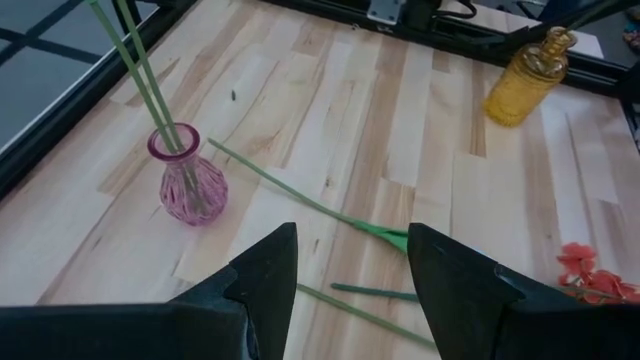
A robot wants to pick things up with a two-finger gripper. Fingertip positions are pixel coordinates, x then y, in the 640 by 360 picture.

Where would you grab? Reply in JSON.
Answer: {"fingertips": [[383, 266], [391, 211]]}

